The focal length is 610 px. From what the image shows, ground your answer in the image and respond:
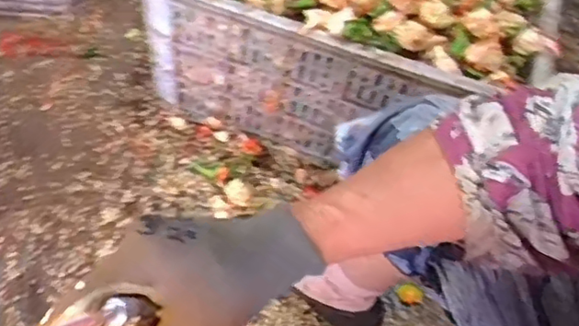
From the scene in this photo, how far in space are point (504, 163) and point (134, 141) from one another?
71.7 cm

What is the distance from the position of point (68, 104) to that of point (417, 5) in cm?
58.9

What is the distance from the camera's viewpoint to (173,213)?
36.51 inches

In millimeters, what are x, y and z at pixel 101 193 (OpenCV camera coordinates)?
(-289, 47, 924)

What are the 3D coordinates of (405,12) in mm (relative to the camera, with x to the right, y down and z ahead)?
(136, -179, 735)

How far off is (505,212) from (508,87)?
1.229ft

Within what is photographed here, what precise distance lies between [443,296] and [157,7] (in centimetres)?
53.1

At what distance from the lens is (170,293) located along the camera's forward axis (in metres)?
0.347

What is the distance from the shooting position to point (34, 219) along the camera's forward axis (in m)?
0.895

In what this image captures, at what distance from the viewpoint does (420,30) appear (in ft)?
2.373

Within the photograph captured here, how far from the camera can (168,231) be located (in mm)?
351

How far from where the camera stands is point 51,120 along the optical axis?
97.0cm

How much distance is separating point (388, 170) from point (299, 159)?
586 mm

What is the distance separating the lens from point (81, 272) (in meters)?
0.863

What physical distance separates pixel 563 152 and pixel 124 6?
0.961m

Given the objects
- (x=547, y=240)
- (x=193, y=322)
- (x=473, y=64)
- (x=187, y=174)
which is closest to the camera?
(x=193, y=322)

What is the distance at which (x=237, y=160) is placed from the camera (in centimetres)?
96.0

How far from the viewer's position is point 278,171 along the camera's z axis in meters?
0.975

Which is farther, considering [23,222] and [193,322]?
[23,222]

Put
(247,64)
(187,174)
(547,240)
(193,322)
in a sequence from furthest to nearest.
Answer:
(187,174), (247,64), (547,240), (193,322)

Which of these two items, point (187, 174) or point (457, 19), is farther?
point (187, 174)

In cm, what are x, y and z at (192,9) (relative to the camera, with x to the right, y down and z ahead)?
(-13.0, -20.4, 79.4)

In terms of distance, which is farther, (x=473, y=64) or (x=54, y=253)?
(x=54, y=253)
